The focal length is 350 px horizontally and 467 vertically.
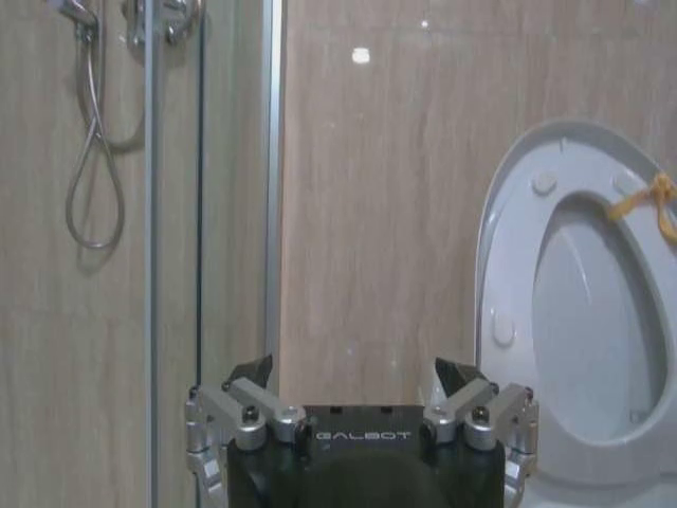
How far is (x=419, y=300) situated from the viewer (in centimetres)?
89.5

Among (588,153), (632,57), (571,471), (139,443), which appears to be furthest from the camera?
(139,443)

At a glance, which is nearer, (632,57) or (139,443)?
(632,57)

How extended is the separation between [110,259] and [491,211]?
0.962 meters

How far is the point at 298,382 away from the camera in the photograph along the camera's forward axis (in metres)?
0.933

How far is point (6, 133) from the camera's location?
3.050 feet

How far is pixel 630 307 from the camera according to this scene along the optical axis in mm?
574

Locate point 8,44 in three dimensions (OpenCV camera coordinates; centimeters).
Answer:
(-89.8, -43.4, 91.9)

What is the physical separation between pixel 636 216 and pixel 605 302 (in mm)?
116

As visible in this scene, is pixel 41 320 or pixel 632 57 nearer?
pixel 632 57

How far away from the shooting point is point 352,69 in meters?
0.877

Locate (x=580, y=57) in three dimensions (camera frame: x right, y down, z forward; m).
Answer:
(0.583, -0.372, 0.830)

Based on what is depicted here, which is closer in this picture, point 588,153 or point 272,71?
point 588,153

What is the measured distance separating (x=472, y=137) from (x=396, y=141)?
0.192 metres

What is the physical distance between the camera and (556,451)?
0.525 m

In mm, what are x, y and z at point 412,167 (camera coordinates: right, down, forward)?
(179, -178, 883)

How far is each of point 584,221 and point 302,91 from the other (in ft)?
2.205

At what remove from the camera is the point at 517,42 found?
2.748ft

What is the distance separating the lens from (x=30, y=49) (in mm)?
915

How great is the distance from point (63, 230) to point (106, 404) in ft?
1.254

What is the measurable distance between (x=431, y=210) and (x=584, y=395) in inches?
17.63

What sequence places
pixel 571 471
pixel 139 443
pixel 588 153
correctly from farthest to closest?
pixel 139 443 → pixel 588 153 → pixel 571 471

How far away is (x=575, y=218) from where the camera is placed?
60.4 centimetres
